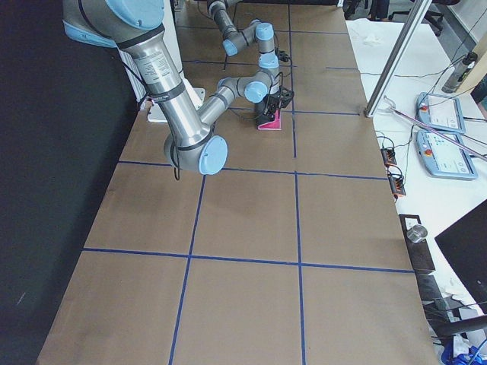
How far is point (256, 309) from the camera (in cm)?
91.9
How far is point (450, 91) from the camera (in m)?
1.728
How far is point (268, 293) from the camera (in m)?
0.950
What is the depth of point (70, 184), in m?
1.075
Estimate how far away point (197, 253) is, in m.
1.029
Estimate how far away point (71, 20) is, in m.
0.632
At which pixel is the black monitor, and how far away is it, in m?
(464, 243), 0.879 m
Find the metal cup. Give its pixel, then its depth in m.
(416, 233), 1.077 m
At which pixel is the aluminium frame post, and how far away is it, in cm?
(418, 11), 101.6 cm
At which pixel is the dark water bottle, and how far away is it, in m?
(469, 59), 1.566 m
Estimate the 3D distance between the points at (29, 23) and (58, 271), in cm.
83.7
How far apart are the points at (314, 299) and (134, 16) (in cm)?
93.6
